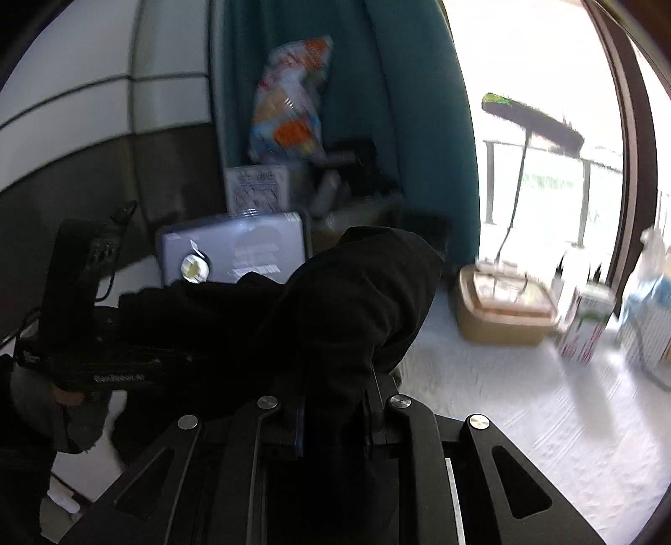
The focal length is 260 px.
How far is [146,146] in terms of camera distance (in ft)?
1.122

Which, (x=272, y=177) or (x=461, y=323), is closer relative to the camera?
(x=461, y=323)

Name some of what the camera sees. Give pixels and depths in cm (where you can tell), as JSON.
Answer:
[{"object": "brown box", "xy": [497, 315], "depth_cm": 27.8}, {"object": "snack bag", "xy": [289, 109], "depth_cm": 39.8}, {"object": "white textured table", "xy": [524, 411], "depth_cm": 20.7}, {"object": "carton", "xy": [587, 323]}]

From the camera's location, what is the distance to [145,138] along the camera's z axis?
0.335m

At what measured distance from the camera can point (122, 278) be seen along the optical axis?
350 mm

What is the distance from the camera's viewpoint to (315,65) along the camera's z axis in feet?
1.286

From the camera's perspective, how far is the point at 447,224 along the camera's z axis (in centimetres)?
36.3

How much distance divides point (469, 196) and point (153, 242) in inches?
21.88

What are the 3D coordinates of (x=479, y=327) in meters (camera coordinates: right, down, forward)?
(0.189, 0.053, 0.295)

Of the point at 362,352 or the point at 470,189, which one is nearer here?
the point at 362,352

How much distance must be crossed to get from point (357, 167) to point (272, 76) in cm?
29.6

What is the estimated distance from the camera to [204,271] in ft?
1.141

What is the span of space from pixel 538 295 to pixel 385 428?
1.196 feet

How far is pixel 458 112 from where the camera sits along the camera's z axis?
26.4 centimetres

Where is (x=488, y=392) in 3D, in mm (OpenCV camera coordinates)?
(181, 123, 244)

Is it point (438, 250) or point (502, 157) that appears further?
point (502, 157)

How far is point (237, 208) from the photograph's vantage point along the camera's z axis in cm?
42.2
